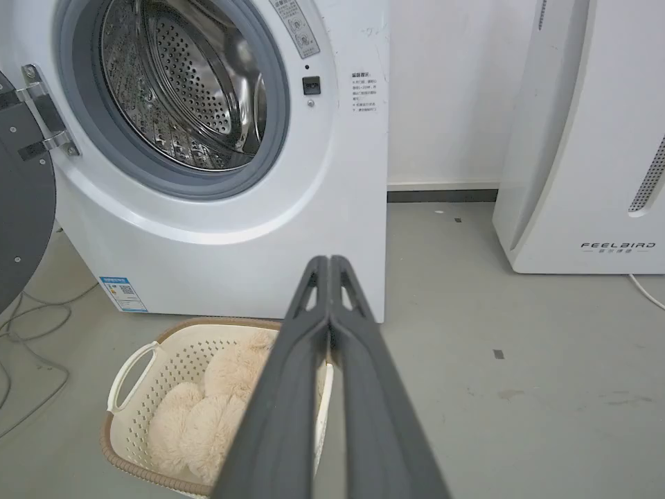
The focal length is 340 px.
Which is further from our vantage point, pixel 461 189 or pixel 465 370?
pixel 461 189

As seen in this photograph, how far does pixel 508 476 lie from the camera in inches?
19.45

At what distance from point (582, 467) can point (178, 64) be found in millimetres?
1082

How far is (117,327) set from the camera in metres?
0.78

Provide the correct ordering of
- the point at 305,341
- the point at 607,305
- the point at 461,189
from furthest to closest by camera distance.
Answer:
the point at 461,189 > the point at 607,305 > the point at 305,341

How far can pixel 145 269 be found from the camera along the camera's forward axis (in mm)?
669

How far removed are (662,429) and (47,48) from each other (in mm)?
1071

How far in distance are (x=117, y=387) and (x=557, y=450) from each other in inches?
25.79

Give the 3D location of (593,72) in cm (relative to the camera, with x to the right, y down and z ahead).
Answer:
(39.1, -26.5, 50.2)

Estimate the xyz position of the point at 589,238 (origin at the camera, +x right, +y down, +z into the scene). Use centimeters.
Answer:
(52.3, -2.4, 69.5)

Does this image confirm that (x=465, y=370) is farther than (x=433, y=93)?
No

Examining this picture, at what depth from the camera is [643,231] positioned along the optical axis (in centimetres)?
66.9

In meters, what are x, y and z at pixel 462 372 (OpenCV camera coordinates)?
(0.238, 0.225, 0.631)

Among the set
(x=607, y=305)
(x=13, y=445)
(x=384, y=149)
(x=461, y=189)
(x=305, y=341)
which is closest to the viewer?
(x=305, y=341)

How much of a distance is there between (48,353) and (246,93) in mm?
754

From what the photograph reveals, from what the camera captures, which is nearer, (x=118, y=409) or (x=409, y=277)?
(x=118, y=409)

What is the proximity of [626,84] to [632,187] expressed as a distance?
0.643ft

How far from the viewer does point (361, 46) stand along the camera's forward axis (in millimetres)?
386

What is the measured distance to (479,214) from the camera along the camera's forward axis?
3.305ft

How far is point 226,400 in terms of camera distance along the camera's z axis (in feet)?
1.59

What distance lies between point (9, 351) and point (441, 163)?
1203 mm

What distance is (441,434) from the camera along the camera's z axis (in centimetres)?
55.0

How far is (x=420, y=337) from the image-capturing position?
0.70 m
